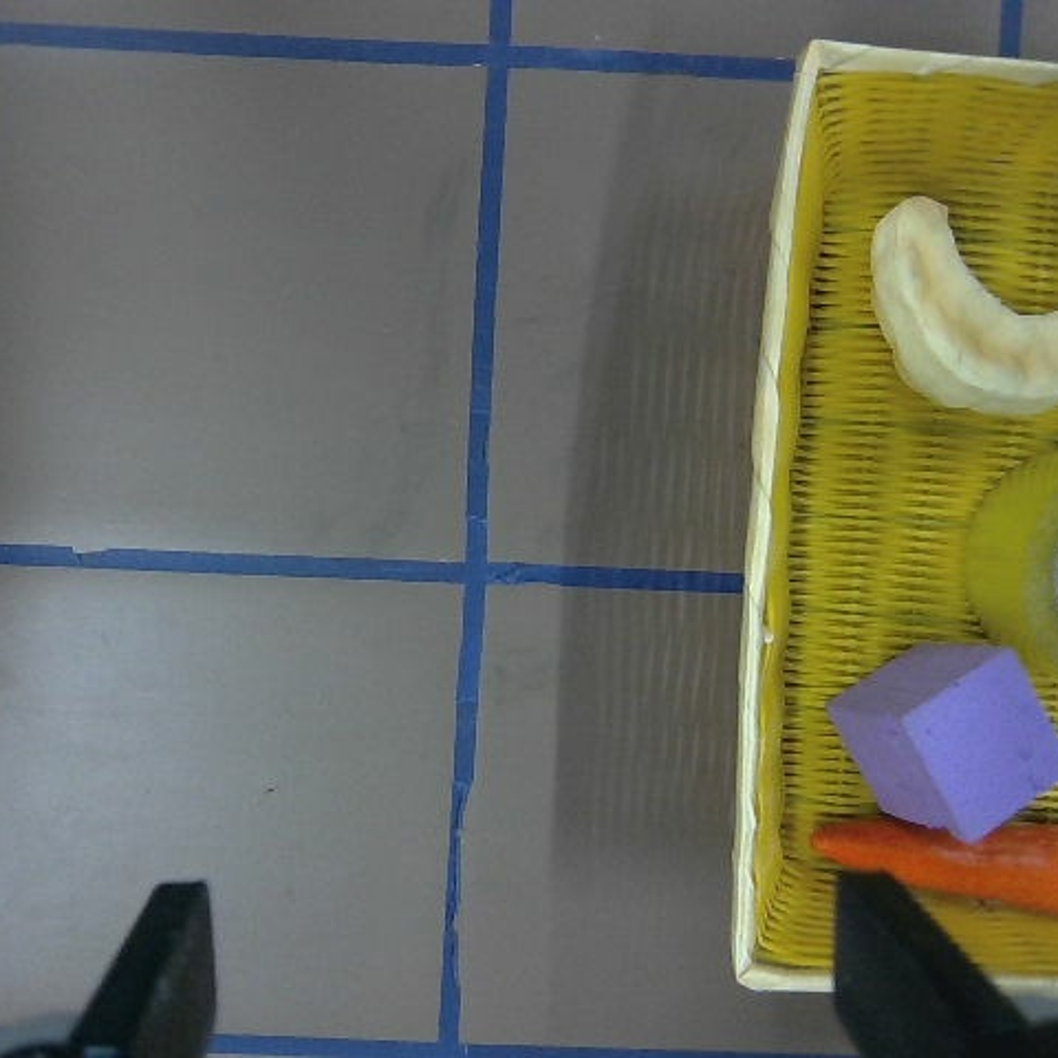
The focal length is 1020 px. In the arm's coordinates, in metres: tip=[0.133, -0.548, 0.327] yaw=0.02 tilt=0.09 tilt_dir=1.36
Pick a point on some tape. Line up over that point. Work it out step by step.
Tape: at (1037, 508)
Going straight down, the gripper lands at: (459, 645)
Error right in the image ≈ 0.246 m
Error up in the image ≈ 0.059 m
Image right, in the arm's axes = (cos(yaw), sin(yaw)) = (cos(0.02), sin(0.02)) = (1.000, 0.020)
Image up, in the arm's axes = (-sin(yaw), cos(yaw)) = (-0.020, 1.000)
Move = error right * image right + error up * image up = 0.246 * (1.000, 0.020) + 0.059 * (-0.020, 1.000) = (0.245, 0.064) m
Target = tip + move = (0.133, -0.548) + (0.245, 0.064) = (0.378, -0.484) m
Length of the move = sqrt(0.245^2 + 0.064^2) = 0.253 m
Lined up already (within 0.02 m)? 0.253 >= 0.02, so no
